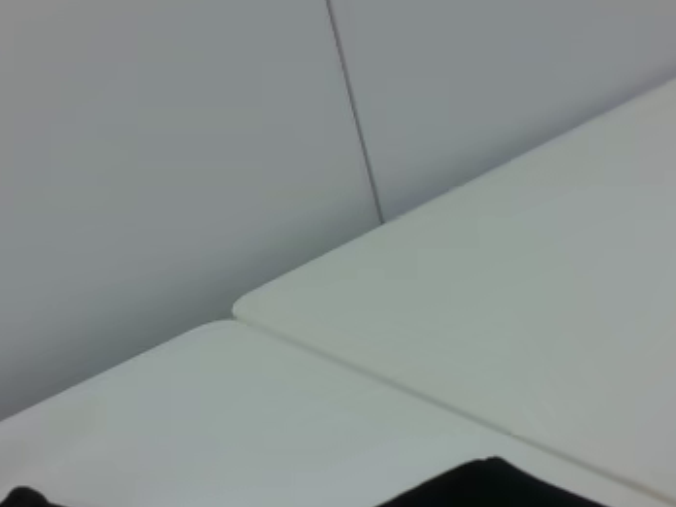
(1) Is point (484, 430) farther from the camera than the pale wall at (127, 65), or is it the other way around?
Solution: the pale wall at (127, 65)
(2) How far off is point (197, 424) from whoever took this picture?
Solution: 0.725 m
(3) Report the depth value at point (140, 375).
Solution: 0.814 m
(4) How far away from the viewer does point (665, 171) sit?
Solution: 0.925 m
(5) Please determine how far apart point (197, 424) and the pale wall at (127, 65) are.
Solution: 0.284 m
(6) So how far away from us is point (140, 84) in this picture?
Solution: 0.863 m
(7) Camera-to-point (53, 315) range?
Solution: 0.867 m
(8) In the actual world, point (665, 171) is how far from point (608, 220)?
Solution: 0.092 m
